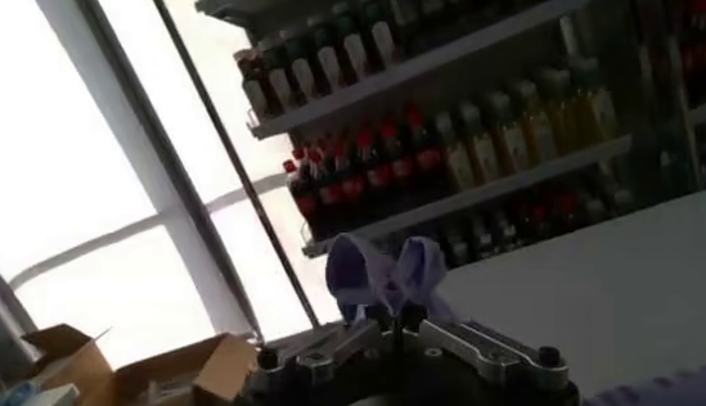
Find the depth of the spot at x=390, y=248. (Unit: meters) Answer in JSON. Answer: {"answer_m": 1.30}
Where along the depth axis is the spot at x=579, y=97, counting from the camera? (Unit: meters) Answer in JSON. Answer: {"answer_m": 1.02}
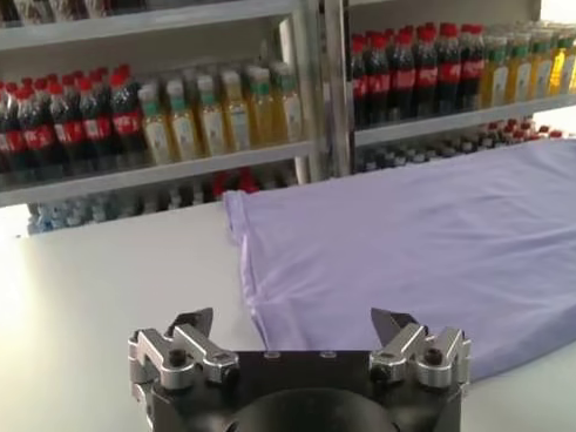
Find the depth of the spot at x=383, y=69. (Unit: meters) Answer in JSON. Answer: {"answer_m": 1.07}
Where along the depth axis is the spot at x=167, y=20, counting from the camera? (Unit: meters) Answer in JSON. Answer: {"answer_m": 0.90}
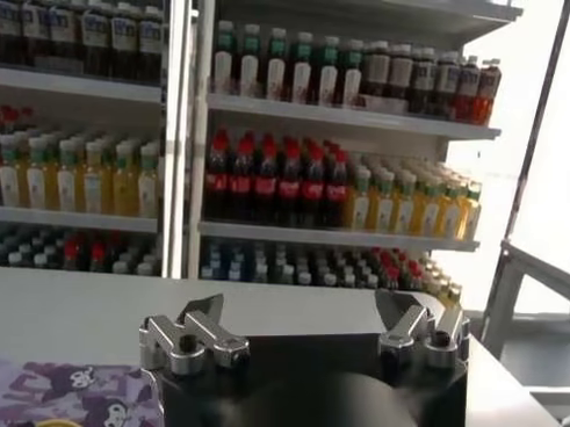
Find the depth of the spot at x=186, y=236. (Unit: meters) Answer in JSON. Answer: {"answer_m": 1.09}
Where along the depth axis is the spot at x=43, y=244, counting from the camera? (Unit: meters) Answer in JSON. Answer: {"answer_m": 1.22}
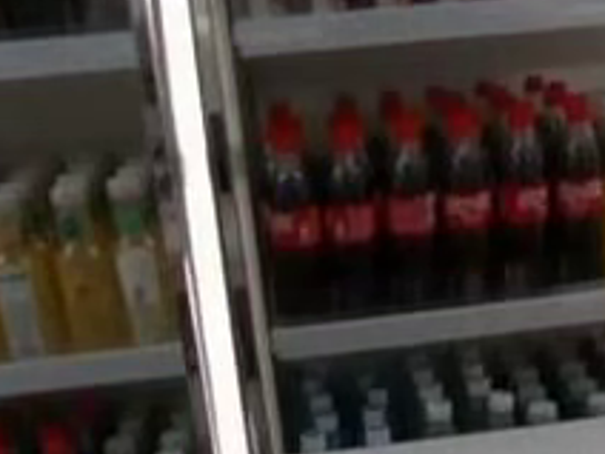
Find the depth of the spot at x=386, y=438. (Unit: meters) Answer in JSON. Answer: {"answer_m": 1.18}
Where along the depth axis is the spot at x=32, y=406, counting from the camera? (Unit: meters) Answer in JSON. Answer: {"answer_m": 1.33}
